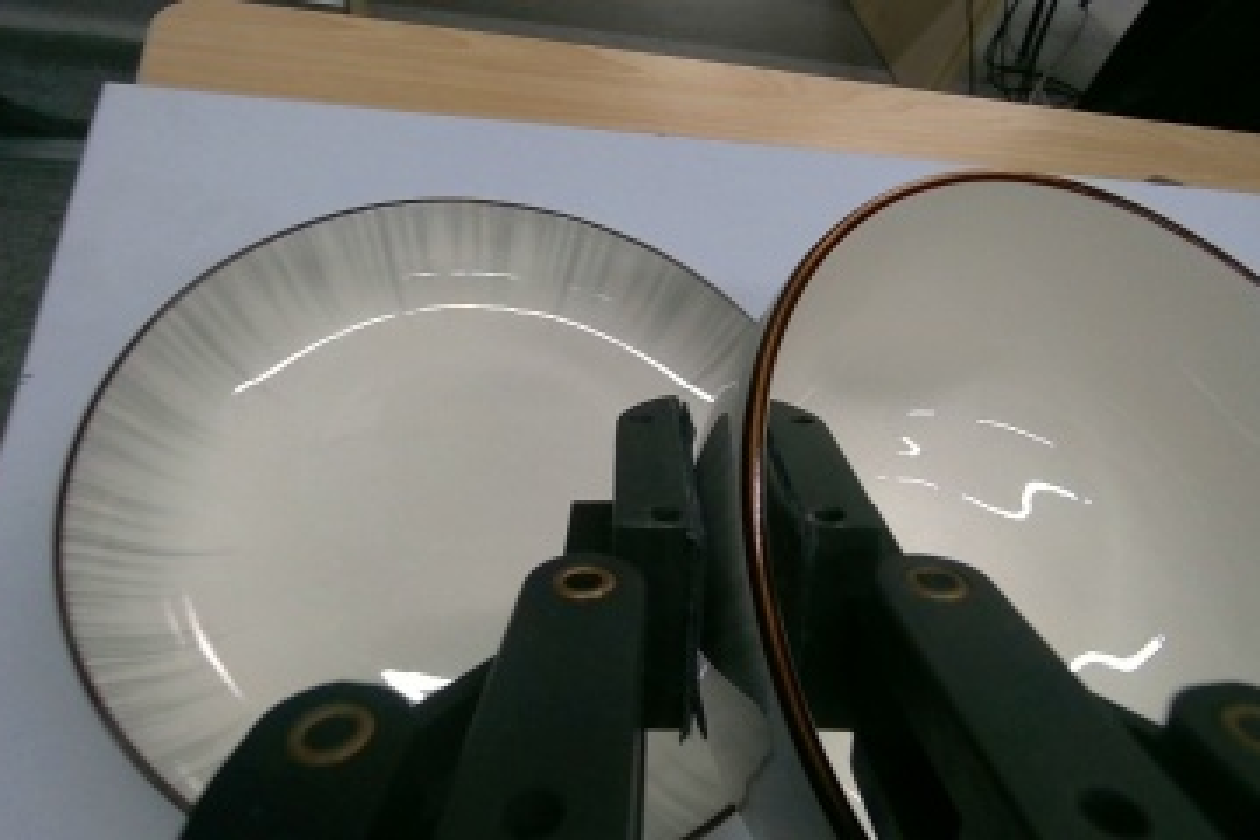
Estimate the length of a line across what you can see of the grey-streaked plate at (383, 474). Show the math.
Physical span ≈ 16.7 cm
Edges: (112, 721), (562, 218)
Span in the image = √((562 - 112)² + (721 - 218)²) = 675 px
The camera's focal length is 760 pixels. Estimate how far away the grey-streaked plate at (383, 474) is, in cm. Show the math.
Distance = focal length × physical span / span in the image = 760 × 16.7 / 675 = 18.8 cm
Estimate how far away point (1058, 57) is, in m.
1.758
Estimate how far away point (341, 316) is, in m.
0.213
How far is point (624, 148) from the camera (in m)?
0.311
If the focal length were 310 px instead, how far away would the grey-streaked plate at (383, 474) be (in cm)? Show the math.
Distance = focal length × physical span / span in the image = 310 × 16.7 / 675 = 7.7 cm
